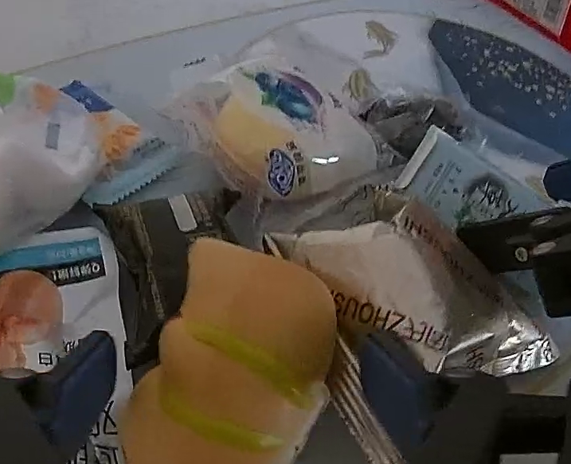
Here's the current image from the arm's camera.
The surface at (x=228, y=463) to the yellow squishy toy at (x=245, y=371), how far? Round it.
~0.02 m
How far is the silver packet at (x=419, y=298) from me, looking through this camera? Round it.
~0.17 m
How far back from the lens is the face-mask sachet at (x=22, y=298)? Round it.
~0.19 m
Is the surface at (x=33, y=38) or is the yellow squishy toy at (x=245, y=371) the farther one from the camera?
the surface at (x=33, y=38)
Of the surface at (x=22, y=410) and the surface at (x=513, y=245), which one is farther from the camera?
the surface at (x=513, y=245)
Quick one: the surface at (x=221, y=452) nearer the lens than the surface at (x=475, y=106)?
yes
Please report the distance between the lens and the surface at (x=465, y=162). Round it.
~0.22 m
